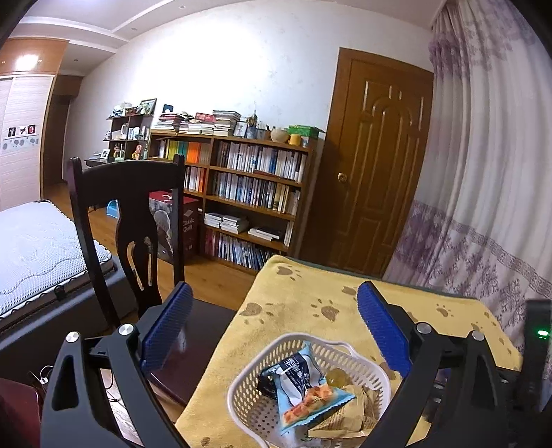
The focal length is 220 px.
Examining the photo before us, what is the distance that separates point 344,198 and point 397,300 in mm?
1309

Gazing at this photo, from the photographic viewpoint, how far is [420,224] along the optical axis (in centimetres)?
125.9

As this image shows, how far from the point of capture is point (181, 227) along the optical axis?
715 millimetres

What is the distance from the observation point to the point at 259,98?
1685mm

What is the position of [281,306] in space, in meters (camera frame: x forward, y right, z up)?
(0.387, 0.010, -0.155)

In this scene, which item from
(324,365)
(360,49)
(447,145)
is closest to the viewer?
(324,365)

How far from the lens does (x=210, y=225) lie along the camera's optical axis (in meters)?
1.84

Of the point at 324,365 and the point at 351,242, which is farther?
the point at 351,242

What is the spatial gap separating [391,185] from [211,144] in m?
1.51

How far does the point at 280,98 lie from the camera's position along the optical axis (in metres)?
1.64

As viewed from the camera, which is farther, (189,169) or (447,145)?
(189,169)

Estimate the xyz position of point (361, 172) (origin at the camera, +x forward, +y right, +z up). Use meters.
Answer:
(1.609, 0.685, 0.412)

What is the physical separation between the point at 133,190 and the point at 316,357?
1.914ft

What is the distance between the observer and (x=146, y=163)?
52.8 centimetres

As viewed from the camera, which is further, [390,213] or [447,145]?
[390,213]

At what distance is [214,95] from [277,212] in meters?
1.31

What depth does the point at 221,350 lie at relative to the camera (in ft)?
0.89

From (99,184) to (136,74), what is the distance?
301.0 centimetres

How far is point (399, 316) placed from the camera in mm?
79

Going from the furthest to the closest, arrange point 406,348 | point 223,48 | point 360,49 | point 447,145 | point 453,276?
point 223,48, point 360,49, point 447,145, point 453,276, point 406,348

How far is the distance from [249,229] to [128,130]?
1968 millimetres

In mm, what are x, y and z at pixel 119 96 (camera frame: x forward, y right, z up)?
(2179, -2328, 1907)

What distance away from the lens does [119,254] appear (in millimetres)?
485
